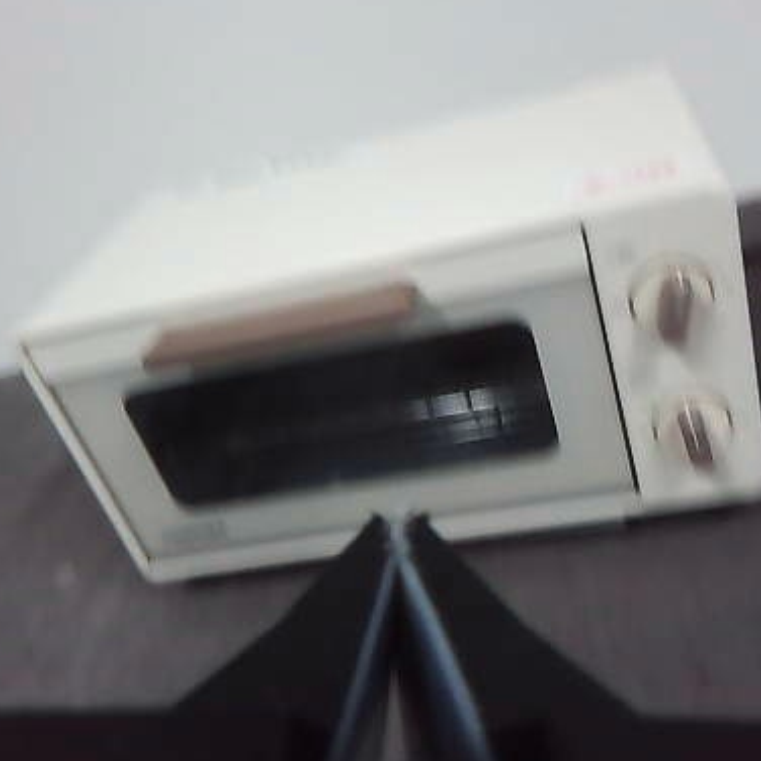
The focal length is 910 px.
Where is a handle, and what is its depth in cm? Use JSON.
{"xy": [359, 310], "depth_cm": 41.8}
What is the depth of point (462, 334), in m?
0.445
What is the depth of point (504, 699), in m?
0.082
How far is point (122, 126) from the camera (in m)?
0.820
